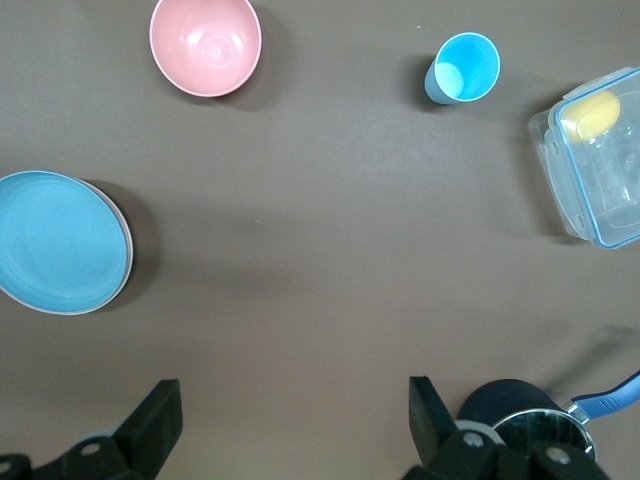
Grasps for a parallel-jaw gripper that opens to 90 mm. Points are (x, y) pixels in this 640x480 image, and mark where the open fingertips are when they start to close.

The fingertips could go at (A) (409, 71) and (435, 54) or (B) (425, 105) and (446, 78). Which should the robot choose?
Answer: B

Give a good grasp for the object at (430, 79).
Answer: [[420, 97], [447, 82]]

